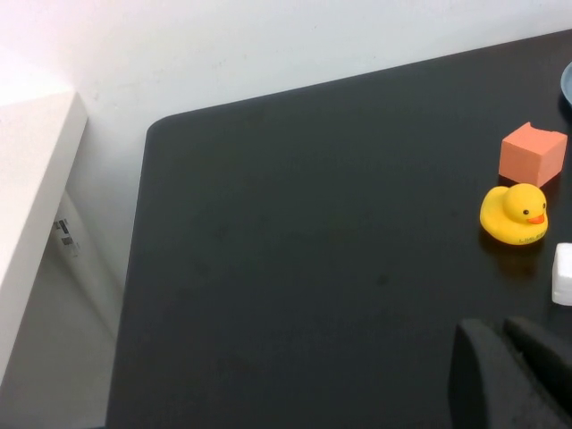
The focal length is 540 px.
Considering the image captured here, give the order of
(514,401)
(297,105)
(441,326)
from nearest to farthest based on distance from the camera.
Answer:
1. (514,401)
2. (441,326)
3. (297,105)

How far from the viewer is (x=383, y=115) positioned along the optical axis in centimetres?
61.2

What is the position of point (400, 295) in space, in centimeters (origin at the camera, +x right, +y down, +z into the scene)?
(8.5, 5.7, 40.9)

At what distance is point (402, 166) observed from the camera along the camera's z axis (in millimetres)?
532

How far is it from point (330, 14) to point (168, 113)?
23.7 cm

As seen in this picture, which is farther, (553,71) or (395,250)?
(553,71)

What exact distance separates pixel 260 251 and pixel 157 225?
0.380 ft

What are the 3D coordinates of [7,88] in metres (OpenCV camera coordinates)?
(-0.338, -0.157, 0.660)

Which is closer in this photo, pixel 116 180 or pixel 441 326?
pixel 441 326

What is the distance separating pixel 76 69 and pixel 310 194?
342mm

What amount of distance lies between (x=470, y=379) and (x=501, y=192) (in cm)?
37.7

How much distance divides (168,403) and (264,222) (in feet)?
0.62

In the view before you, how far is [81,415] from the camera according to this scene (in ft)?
3.28

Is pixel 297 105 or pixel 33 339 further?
pixel 33 339

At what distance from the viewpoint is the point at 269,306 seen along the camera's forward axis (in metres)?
0.42

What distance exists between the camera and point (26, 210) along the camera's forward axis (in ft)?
1.64

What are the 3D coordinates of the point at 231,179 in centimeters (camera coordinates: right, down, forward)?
(-5.9, -4.2, 56.5)

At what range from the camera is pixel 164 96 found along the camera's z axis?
0.69 meters

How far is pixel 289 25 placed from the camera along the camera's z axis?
0.66 meters

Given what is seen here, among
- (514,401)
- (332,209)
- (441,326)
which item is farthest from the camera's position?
(332,209)

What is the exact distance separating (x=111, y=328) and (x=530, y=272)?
671 mm

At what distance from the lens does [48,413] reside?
0.97m

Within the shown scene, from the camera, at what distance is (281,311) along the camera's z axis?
0.42 m
